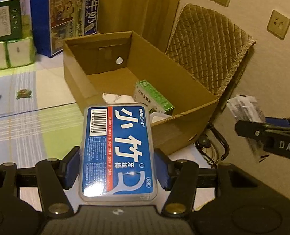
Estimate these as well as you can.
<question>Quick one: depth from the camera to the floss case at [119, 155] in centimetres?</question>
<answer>The floss case at [119, 155] sits about 13.7 centimetres away.</answer>
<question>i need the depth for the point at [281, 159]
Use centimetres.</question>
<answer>Its depth is about 69.8 centimetres.</answer>
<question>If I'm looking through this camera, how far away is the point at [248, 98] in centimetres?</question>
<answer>That's 24.1 centimetres.</answer>
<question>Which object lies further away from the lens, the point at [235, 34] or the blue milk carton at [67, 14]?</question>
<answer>The point at [235, 34] is the farther one.</answer>
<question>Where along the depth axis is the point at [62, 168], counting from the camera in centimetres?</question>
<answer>The camera is 10.2 centimetres from the point at [62, 168].</answer>
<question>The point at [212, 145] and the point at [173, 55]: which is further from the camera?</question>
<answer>The point at [173, 55] is further away.</answer>
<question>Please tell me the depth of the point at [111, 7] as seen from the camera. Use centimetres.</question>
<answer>About 78.7 centimetres.</answer>
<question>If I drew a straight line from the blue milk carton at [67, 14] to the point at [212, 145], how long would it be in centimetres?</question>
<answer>Looks like 68.3 centimetres.</answer>
